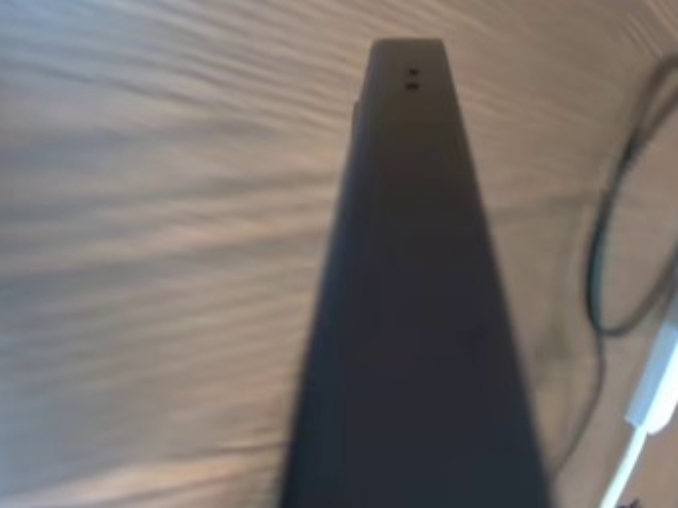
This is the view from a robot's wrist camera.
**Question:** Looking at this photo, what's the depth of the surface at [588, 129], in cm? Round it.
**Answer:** 33 centimeters.

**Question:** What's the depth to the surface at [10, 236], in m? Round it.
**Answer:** 0.17 meters.

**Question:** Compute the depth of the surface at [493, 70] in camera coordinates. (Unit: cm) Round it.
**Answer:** 26 centimeters.

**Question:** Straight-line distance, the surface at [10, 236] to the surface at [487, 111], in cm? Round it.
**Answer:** 19 centimeters.

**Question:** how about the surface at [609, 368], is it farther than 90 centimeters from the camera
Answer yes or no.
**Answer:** No.

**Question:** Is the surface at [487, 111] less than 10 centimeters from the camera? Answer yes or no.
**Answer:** No.

